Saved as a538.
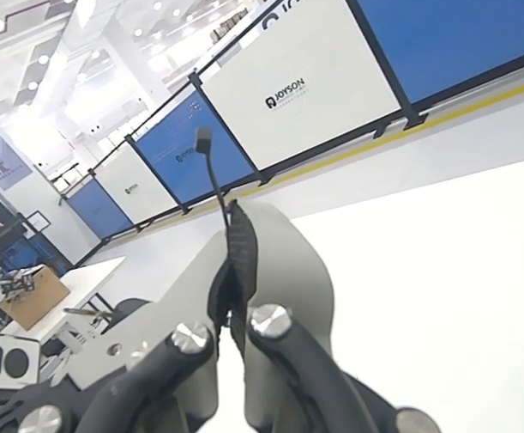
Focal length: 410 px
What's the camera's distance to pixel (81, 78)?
5.51 m
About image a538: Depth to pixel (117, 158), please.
4.46 m
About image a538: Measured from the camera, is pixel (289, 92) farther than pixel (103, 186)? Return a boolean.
false
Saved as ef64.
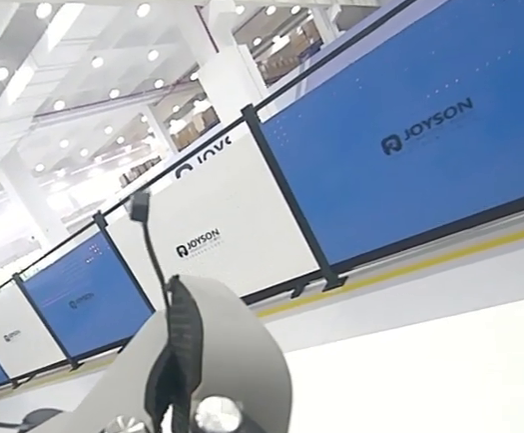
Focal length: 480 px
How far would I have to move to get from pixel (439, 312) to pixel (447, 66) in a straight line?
1.06 m
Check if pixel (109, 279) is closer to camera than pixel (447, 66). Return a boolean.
false
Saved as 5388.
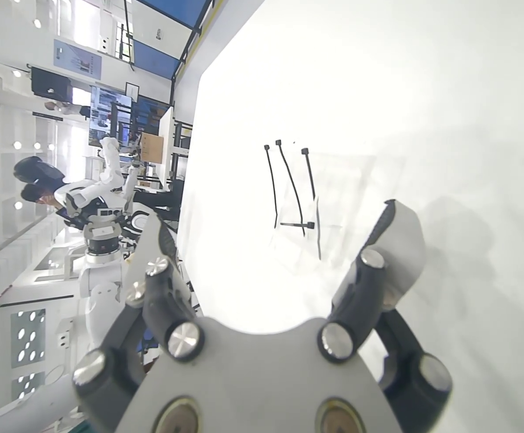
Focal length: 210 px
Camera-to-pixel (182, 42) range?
3.42 m
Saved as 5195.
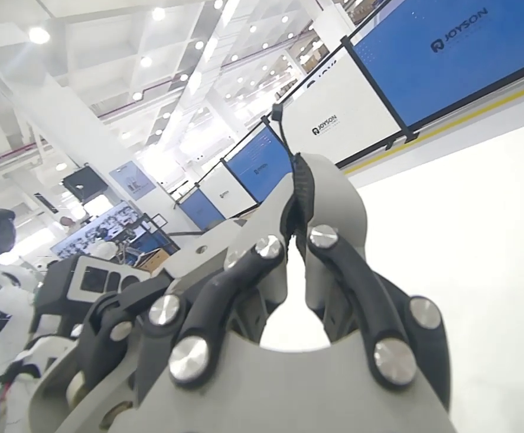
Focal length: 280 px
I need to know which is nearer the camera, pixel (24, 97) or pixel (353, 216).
pixel (353, 216)
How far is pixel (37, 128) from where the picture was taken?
4.78 m
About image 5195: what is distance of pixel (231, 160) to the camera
4.11 m
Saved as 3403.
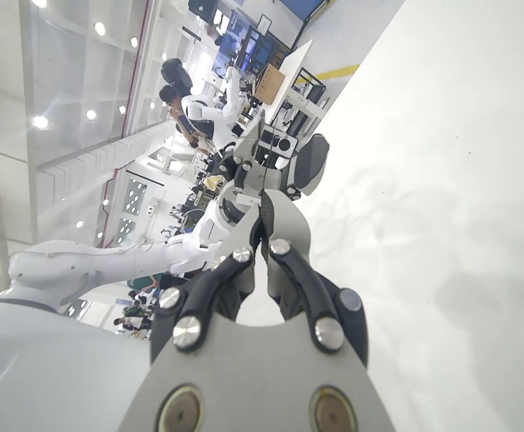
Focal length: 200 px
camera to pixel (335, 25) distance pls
2.61 m
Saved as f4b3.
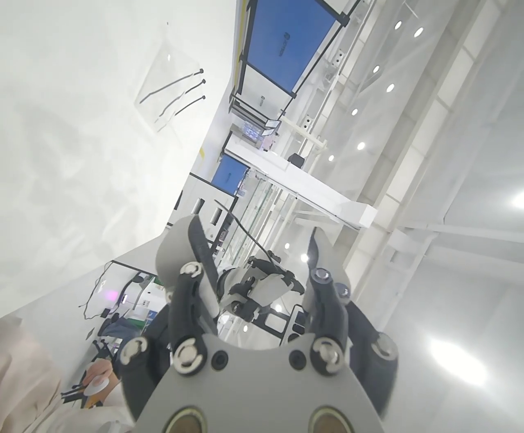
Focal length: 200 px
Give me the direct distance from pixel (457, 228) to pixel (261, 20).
3.29 m
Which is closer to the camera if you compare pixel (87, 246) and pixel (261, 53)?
pixel (87, 246)
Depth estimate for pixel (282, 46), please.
2.09 m
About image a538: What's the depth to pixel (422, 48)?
2.27 m
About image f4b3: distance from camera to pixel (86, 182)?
0.22 m
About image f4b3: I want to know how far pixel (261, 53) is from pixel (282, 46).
0.33 m
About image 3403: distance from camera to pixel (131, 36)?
4.09 m
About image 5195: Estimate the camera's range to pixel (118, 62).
5.16 m
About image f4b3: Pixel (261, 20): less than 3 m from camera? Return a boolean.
true
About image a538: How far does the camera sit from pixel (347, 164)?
2.60 m
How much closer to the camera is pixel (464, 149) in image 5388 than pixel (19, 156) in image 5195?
5.14 m
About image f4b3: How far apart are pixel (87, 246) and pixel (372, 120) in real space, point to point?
5.01 m
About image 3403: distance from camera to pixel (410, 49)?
0.33 m
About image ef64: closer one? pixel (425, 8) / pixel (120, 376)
pixel (120, 376)
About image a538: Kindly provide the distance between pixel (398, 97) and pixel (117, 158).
3.20 m
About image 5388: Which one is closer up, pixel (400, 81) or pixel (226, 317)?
pixel (400, 81)
